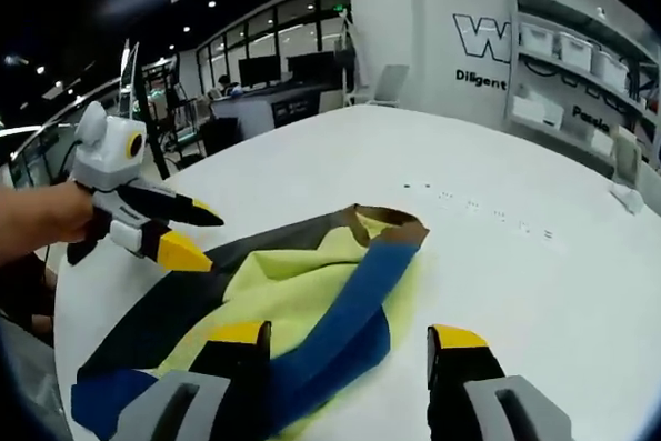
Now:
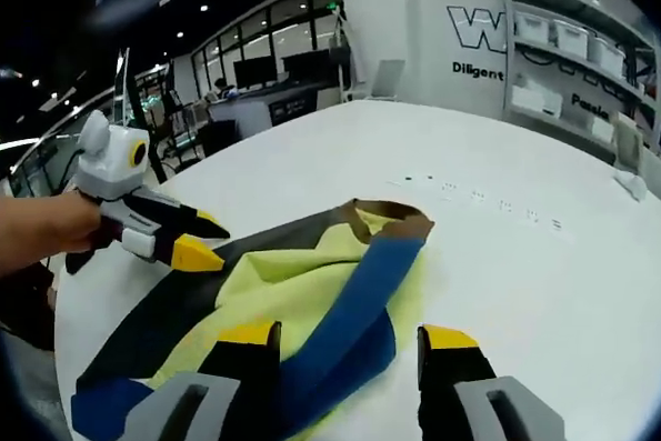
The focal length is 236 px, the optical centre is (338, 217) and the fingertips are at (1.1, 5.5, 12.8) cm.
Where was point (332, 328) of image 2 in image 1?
[332, 324]
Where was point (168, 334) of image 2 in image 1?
[168, 333]
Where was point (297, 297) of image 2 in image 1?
[300, 294]
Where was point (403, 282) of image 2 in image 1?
[398, 284]
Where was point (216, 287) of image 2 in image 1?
[224, 282]
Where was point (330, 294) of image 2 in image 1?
[331, 293]
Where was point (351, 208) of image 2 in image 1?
[352, 212]
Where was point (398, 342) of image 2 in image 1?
[392, 338]
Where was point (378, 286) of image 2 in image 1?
[375, 286]
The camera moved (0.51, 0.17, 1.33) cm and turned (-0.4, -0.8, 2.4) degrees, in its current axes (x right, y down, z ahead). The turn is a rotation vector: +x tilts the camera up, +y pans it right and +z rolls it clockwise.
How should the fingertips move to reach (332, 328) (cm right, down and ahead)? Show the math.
Same point in image 1: (332, 324)
Lens distortion: small
Corrected for the turn = (332, 324) rotated by (0.4, 0.8, -2.4) degrees = (340, 322)
Shift in x = 340 - 332 = 8 px, too small to triangulate
Depth by eye ≈ 12.3 cm
Right of the camera ≈ -0.3 cm
Down from the camera ≈ 6.2 cm
From the fingertips = (right, down, depth) - fingertips = (-0.3, 6.2, 12.3) - (1.1, 5.5, 12.8) = (-1.4, 0.7, -0.5) cm
If I closed now, would that point be between the fingertips? yes
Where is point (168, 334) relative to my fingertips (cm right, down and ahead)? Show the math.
Same point in image 1: (168, 333)
Lens distortion: too large to triangulate
Depth by eye ≈ 14.6 cm
Right of the camera ≈ -14.9 cm
Down from the camera ≈ 10.2 cm
From the fingertips = (right, down, depth) - fingertips = (-14.9, 10.2, 14.6) - (1.1, 5.5, 12.8) = (-16.0, 4.7, 1.8) cm
If I closed now, would that point be between the fingertips? no
